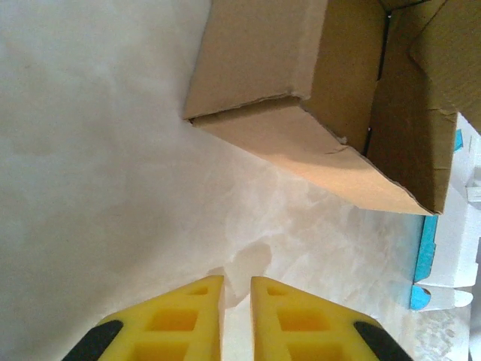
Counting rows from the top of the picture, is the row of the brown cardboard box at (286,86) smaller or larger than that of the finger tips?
Smaller
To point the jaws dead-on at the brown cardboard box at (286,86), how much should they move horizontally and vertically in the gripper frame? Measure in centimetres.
Right 1.2 centimetres, up 6.1 centimetres
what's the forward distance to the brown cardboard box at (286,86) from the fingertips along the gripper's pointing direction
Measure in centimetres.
0.8 centimetres
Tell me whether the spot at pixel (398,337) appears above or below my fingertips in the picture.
Below
